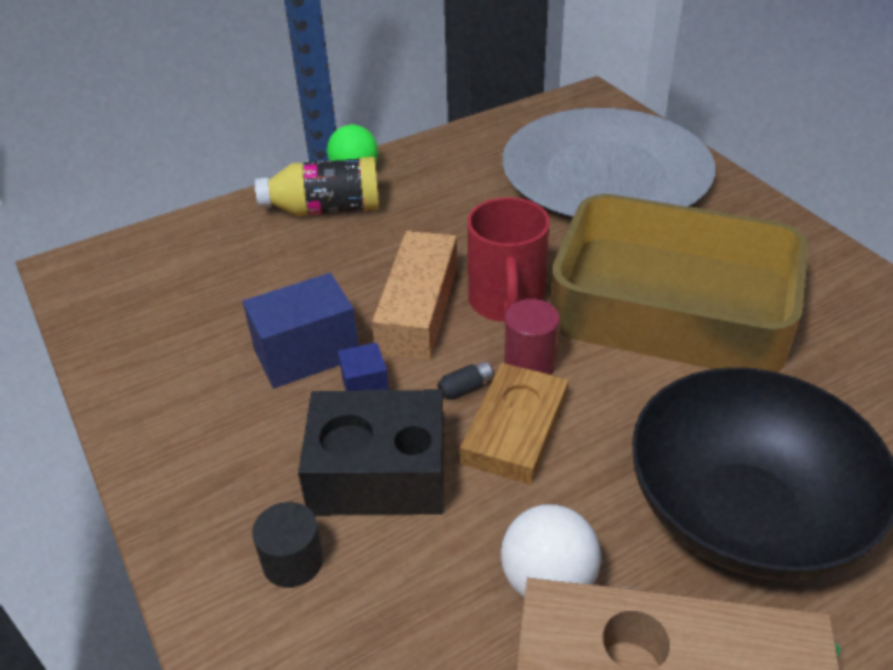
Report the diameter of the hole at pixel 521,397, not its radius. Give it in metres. 0.029 meters.
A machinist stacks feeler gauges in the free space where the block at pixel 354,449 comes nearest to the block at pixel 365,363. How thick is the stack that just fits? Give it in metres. 0.030 meters.
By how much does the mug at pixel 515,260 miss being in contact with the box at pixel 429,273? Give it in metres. 0.018 meters.
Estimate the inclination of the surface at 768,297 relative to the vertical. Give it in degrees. 90 degrees.
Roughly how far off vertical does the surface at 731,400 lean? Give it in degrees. 33 degrees.
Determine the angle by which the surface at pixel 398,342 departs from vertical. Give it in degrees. 0 degrees.
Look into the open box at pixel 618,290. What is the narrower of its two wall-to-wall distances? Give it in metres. 0.141 meters.
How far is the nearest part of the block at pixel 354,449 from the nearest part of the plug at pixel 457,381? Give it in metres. 0.031 meters.
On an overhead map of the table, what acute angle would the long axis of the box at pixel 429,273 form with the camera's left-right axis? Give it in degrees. 79 degrees.
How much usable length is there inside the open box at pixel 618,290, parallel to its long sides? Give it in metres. 0.198 meters.
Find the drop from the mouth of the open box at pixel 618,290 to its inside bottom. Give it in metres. 0.050 meters.
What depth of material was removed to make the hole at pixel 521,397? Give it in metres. 0.005 meters.
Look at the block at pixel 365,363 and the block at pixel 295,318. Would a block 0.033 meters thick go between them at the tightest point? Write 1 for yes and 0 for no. 0
